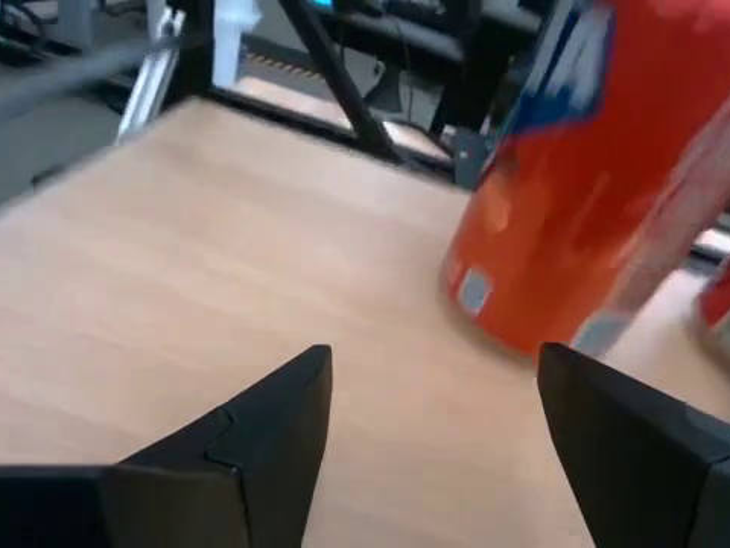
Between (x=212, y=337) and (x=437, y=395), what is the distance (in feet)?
0.22

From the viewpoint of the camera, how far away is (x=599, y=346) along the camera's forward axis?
0.15 m

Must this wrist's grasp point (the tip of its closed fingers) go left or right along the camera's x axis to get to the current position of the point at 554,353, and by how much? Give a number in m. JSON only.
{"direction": "right", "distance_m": 0.021}

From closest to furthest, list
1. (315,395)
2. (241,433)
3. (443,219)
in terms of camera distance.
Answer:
(241,433), (315,395), (443,219)

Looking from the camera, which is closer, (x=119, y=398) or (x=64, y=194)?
(x=119, y=398)

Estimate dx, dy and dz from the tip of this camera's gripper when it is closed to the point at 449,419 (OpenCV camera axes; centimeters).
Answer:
(0.7, 2.3, 3.2)

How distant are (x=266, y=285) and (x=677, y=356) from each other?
0.16 m

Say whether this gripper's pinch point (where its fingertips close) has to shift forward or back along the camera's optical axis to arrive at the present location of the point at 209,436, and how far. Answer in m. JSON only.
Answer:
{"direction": "back", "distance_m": 0.042}

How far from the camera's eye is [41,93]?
0.546 ft

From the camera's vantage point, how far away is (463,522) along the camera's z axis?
118 mm

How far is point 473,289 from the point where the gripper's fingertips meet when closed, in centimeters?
5.3

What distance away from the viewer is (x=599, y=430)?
0.08 meters

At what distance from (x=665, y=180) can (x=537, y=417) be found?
0.08m

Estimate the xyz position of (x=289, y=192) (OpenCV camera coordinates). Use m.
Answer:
(-0.031, -0.034, 0.208)

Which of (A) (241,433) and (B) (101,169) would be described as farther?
(B) (101,169)

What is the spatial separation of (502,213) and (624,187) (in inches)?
1.32

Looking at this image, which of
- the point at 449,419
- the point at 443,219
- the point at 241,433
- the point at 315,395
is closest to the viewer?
the point at 241,433

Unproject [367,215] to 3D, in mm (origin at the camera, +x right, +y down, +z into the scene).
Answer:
(1, -25, 211)

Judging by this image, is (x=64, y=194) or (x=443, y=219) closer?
(x=64, y=194)

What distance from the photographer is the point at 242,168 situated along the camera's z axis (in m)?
0.21

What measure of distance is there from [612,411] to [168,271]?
0.429 feet

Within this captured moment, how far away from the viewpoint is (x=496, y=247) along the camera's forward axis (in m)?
0.14

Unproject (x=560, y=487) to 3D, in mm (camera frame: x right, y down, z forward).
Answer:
(54, 59, 132)

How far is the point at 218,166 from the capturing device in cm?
20.8

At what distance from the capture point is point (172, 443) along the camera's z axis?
6.5 centimetres

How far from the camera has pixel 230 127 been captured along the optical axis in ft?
0.78

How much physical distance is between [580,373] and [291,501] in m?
0.05
